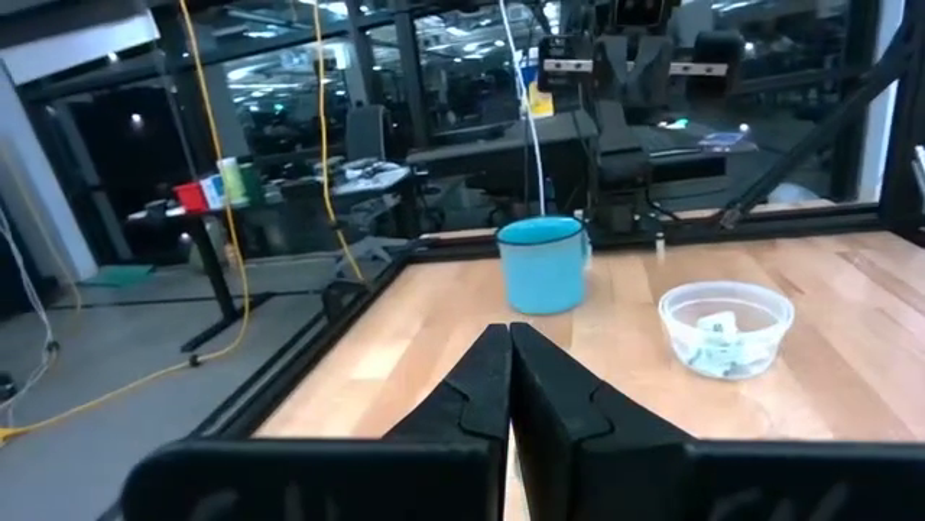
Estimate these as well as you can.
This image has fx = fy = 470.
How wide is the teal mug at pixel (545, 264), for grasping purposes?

10.3 cm

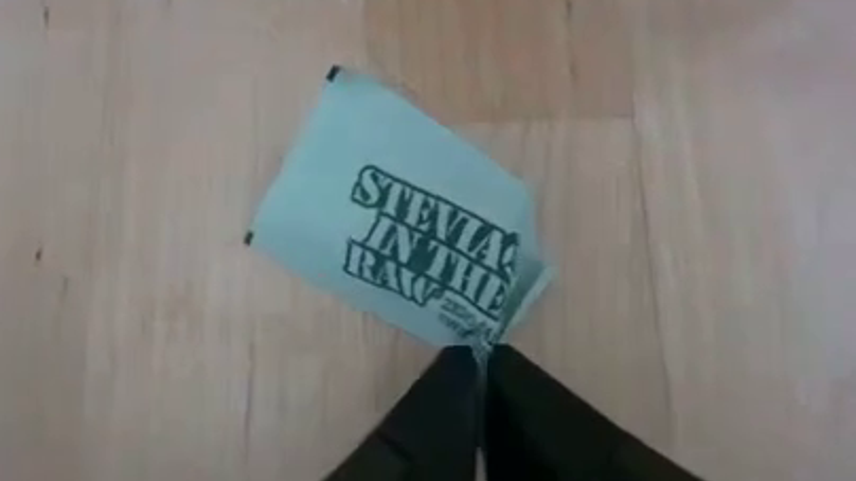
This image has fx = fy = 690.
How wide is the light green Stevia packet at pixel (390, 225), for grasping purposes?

3.2 cm

